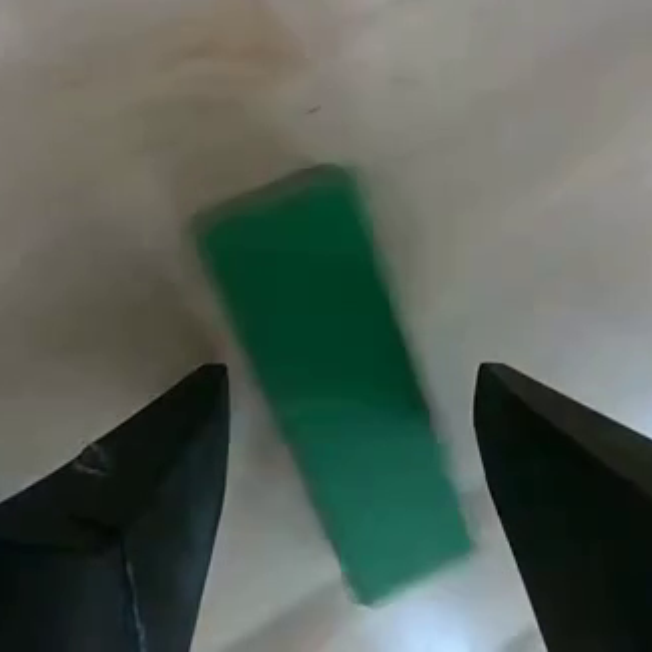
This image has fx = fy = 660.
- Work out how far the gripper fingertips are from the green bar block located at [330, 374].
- 0.8cm.
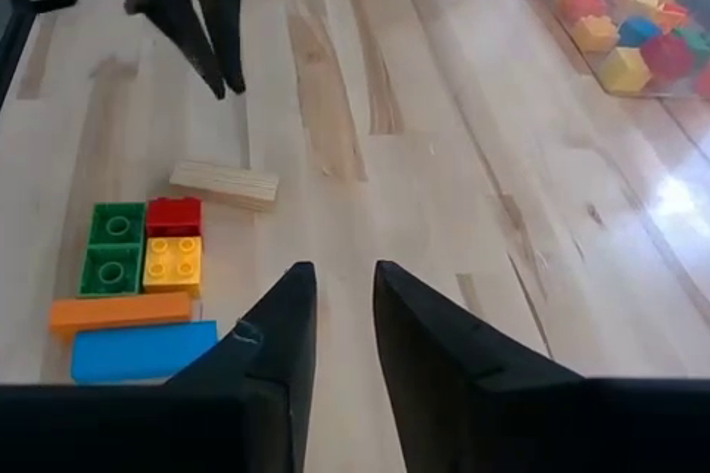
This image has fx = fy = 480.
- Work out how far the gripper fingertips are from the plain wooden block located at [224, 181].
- 24.4cm.
